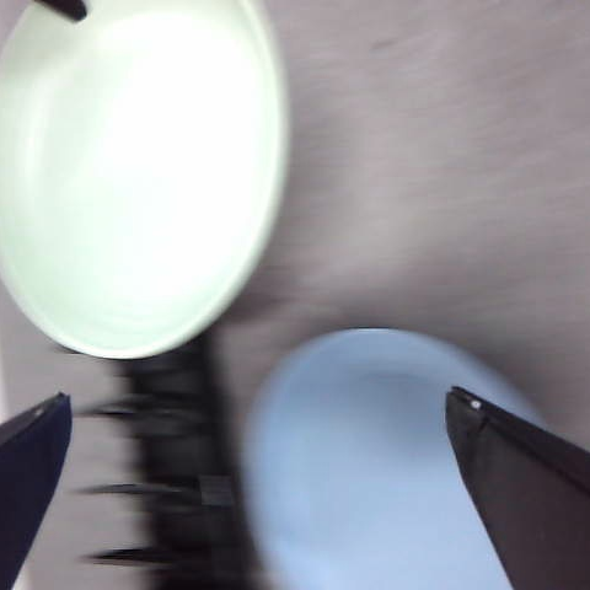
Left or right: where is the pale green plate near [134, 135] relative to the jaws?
Hmm, left.

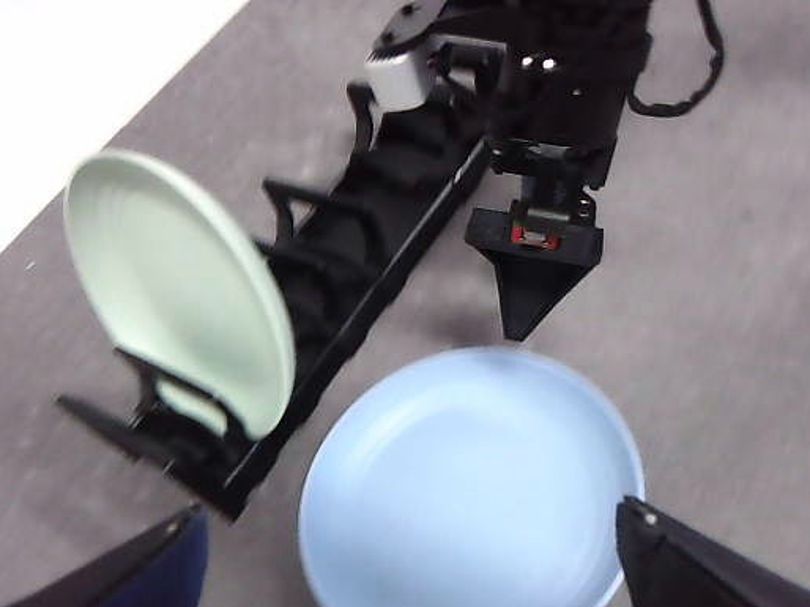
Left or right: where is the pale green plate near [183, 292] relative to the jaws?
Hmm, left.

